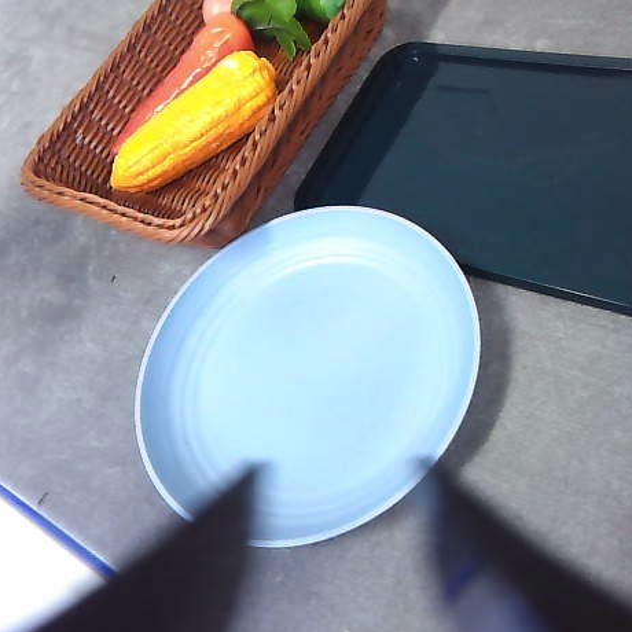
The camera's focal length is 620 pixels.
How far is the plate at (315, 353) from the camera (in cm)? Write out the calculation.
Real span ~ 19.3 cm
Edge pixels: (175, 508), (438, 245)
Apparent span = sqrt((438 - 175)**2 + (508 - 245)**2) = 372 px
Depth = focal length * real span / apparent span = 620 * 19.3 / 372 = 32.2 cm
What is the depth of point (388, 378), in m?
0.33
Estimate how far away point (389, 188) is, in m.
0.40
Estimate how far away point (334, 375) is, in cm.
34.6
